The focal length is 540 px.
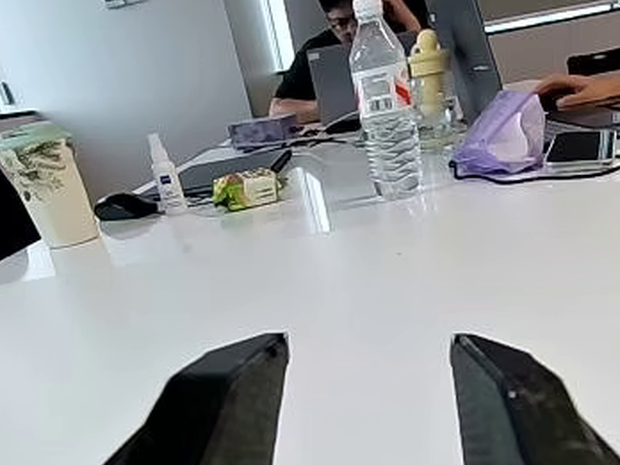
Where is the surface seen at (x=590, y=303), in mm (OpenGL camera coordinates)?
(175, -43, -315)

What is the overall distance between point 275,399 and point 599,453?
0.173 ft

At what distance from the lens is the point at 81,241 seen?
2.732 ft

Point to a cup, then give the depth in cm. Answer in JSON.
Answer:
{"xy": [50, 186], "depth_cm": 80.6}

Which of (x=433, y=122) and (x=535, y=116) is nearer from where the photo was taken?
(x=535, y=116)

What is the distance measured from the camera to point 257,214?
0.787 metres

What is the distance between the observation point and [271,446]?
0.280 feet

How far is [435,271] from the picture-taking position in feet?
1.412

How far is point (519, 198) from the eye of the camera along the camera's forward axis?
59.1 centimetres

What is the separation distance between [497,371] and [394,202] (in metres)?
0.637

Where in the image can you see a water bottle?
(385, 93)

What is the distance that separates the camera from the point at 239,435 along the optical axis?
2.78 inches

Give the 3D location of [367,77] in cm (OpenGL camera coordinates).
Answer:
(7.2, 18.3, -68.6)

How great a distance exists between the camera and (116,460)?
0.063 metres

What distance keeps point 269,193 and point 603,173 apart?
45.7 cm

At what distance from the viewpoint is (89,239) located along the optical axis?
2.757 feet

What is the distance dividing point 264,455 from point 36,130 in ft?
2.677
